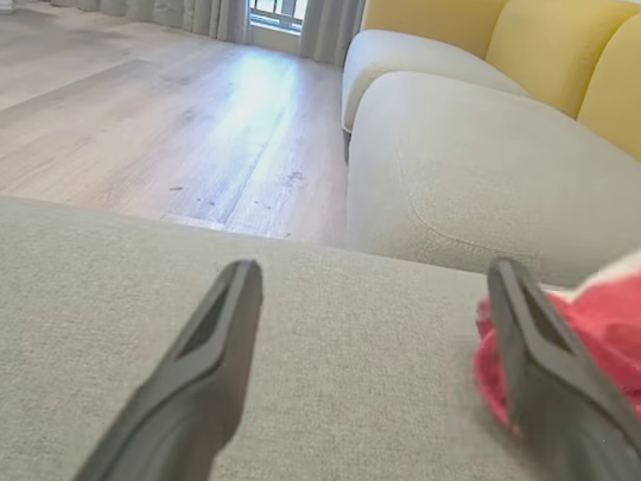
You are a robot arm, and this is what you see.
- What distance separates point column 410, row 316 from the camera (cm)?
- Roughly 36.3 centimetres
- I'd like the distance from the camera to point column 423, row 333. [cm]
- Roughly 34.5 centimetres
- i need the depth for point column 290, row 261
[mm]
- Roughly 417 millimetres
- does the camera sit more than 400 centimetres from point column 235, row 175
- Nope
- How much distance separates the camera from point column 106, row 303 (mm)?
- Roughly 327 millimetres
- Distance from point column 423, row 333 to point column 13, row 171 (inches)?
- Roughly 49.9 inches
